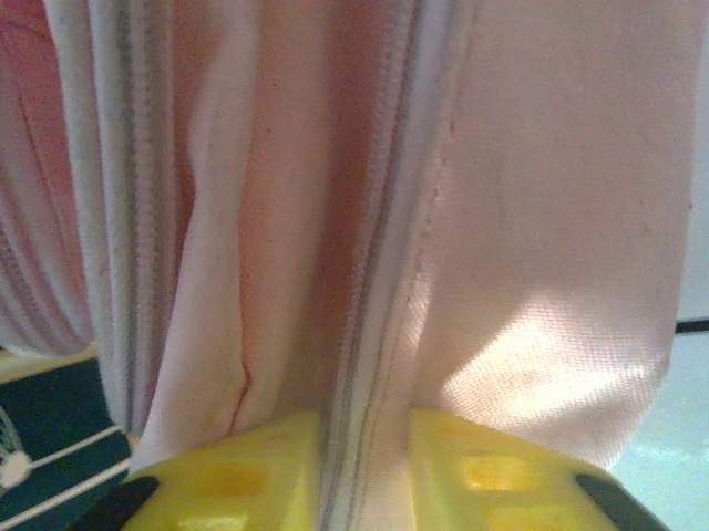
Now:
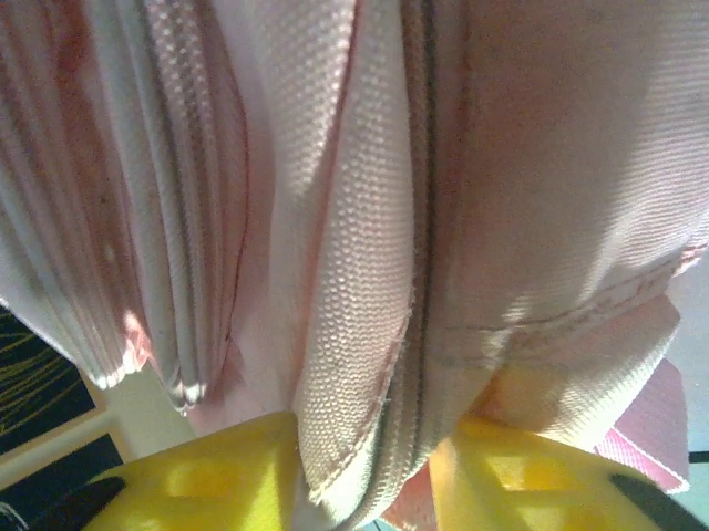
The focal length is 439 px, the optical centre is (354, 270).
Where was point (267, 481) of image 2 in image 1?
on the gripper
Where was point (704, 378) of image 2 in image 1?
out of view
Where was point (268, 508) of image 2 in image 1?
on the gripper
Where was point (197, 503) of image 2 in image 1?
on the gripper
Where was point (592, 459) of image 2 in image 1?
on the gripper
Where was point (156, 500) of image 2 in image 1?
on the gripper
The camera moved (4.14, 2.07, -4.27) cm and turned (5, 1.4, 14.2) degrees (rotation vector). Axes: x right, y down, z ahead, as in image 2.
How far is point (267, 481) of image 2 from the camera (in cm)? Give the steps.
In image 1: it moves with the camera, so can't triangulate
Depth ≈ 6.5 cm
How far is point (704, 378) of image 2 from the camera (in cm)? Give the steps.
In image 1: out of view, so can't triangulate
Depth ≈ 13.1 cm
